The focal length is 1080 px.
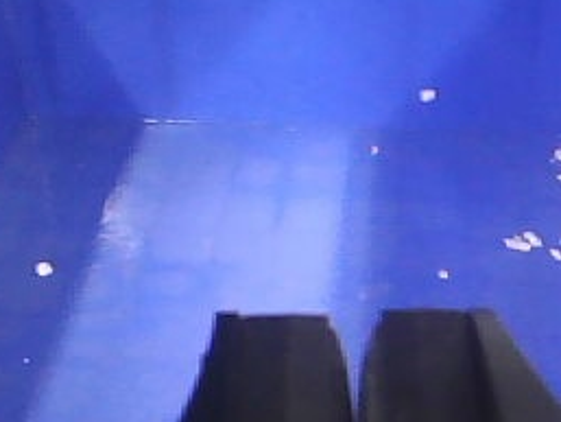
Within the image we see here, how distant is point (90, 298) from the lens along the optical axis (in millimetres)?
524

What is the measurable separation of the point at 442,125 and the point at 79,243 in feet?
0.685

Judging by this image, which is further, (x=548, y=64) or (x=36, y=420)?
(x=548, y=64)

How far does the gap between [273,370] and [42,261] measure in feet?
1.499

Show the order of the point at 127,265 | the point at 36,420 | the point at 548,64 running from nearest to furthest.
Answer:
the point at 36,420
the point at 127,265
the point at 548,64

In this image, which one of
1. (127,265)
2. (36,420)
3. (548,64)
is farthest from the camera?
(548,64)

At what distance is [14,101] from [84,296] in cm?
14.7

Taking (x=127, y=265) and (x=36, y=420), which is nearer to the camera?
(x=36, y=420)

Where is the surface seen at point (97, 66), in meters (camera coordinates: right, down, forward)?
(-0.103, -0.081, 0.613)

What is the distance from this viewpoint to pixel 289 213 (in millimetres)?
564

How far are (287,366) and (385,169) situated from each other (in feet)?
1.599

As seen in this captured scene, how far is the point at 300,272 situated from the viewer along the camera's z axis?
53.1 centimetres

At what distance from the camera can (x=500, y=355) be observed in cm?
10.3

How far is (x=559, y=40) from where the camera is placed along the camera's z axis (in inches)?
22.34

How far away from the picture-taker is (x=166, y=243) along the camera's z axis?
550mm

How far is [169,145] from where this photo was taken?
61.2 centimetres

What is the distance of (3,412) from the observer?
0.475 metres

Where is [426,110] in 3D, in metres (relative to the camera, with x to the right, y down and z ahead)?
(0.082, -0.056, 0.605)

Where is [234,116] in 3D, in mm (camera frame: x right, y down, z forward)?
(-26, -54, 623)

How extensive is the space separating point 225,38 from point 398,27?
0.095 m

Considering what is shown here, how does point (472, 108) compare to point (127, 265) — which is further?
point (472, 108)

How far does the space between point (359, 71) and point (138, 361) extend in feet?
0.672

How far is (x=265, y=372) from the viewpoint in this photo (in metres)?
0.103
